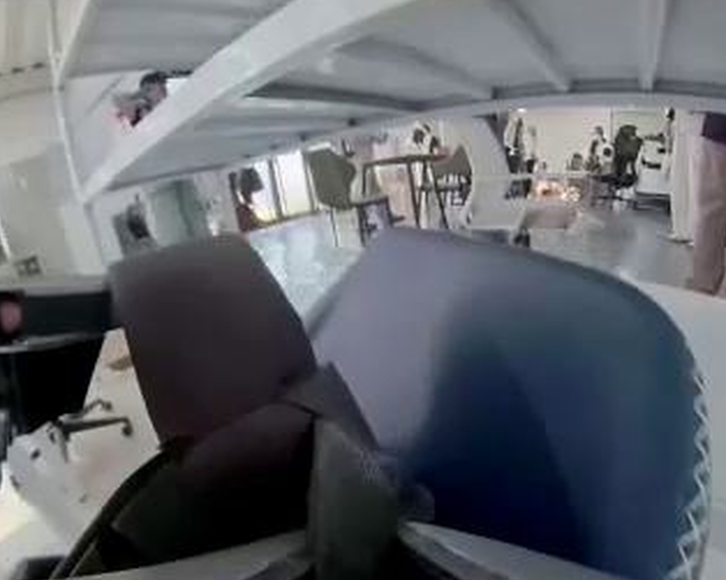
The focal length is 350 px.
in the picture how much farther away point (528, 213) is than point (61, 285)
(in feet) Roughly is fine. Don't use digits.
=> Four feet
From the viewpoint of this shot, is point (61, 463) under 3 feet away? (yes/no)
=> No
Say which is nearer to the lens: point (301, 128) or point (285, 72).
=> Point (285, 72)
